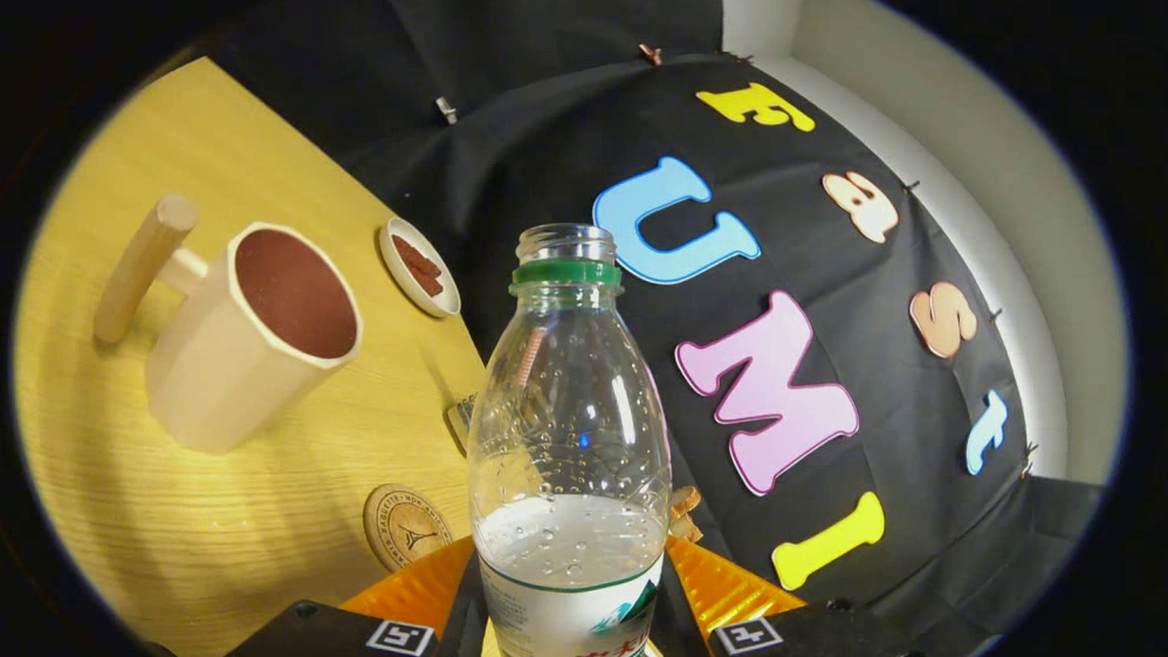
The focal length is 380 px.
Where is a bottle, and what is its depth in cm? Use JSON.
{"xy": [571, 409], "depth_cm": 9.1}
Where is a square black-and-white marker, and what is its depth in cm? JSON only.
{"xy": [399, 637], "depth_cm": 6.0}
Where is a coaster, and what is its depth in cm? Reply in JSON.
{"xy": [404, 526], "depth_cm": 23.5}
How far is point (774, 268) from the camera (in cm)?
68.8
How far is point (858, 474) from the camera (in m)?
0.600
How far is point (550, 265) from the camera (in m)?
0.094
